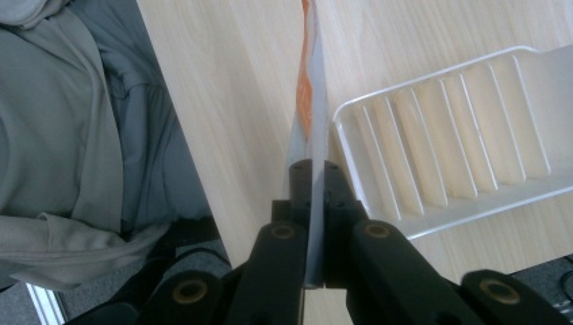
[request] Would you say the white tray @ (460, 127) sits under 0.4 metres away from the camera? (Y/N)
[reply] Y
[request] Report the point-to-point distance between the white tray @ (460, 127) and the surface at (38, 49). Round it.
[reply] It's about 0.51 metres.
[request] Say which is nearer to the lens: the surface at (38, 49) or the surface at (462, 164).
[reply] The surface at (462, 164) is nearer.
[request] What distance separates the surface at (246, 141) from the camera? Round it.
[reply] The surface at (246, 141) sits about 0.36 metres away.
